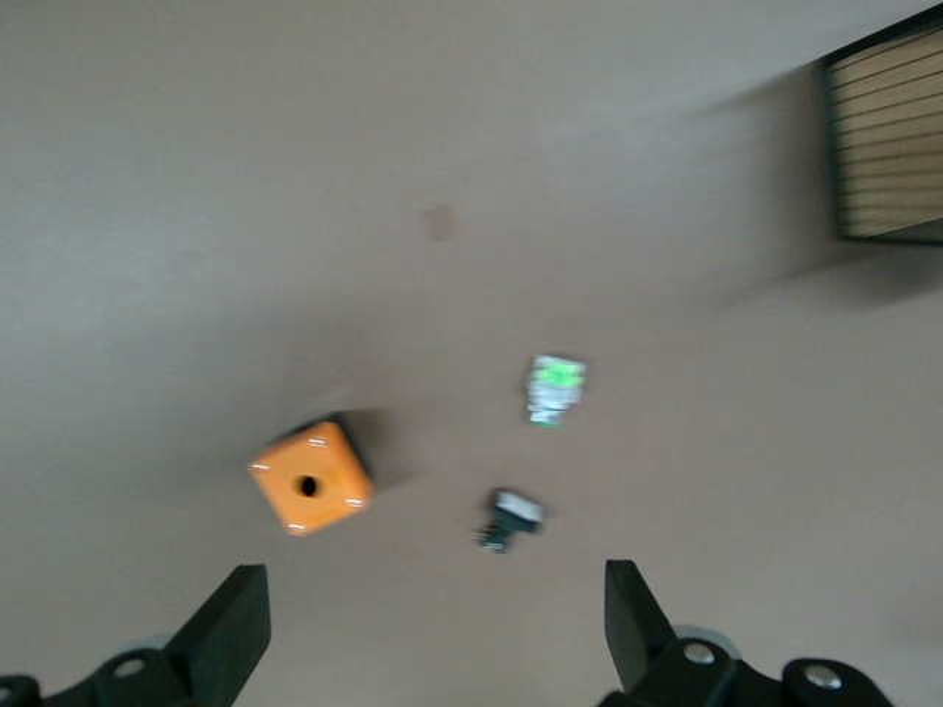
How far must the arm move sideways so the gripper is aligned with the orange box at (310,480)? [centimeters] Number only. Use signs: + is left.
13.9
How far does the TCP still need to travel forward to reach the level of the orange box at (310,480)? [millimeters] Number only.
340
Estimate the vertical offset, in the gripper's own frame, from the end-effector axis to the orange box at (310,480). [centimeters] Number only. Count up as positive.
-7.6
